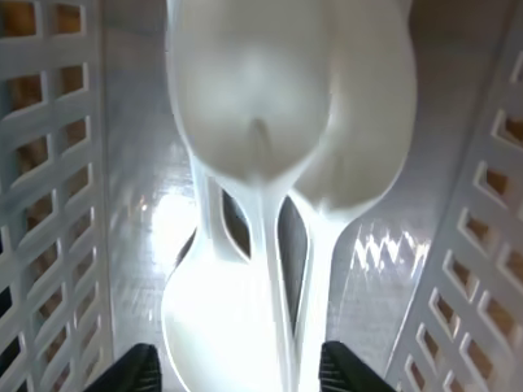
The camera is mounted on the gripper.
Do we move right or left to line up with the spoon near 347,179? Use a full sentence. Relative to the gripper, the spoon near 347,179 is on the right.
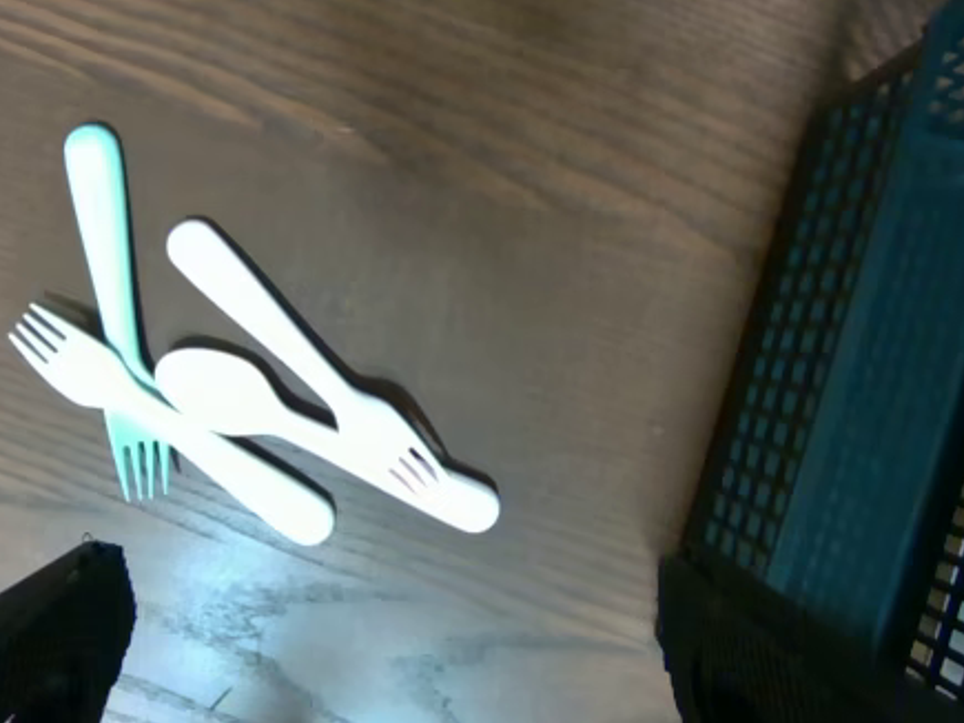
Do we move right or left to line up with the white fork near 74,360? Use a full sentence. Relative to the gripper, the white fork near 74,360 is on the left.
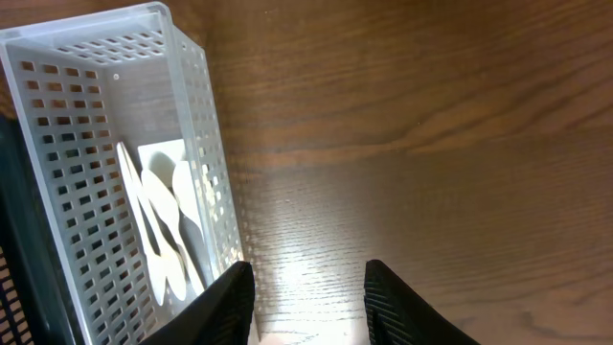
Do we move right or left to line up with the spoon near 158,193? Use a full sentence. Relative to the gripper, the spoon near 158,193 is on the left.
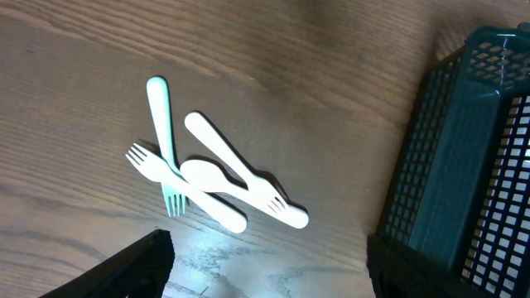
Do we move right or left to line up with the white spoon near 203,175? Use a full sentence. Relative to the gripper, the white spoon near 203,175 is on the left.
